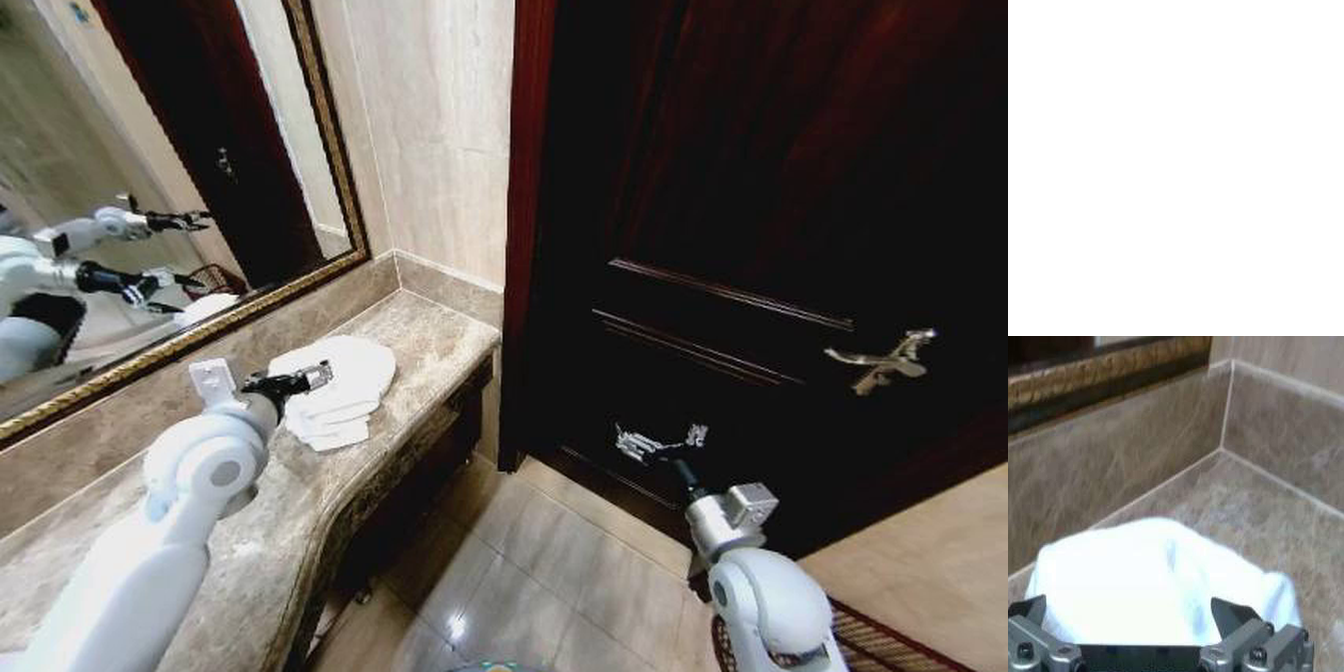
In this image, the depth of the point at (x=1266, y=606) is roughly 31.6 cm.
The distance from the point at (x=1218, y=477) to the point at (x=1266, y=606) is 28.7 cm.
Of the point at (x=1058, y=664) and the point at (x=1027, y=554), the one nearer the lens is the point at (x=1058, y=664).
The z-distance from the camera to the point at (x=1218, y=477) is 58.5 cm.
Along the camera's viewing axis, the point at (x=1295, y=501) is 56.6 cm out.
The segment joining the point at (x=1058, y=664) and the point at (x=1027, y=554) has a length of 29.6 cm.
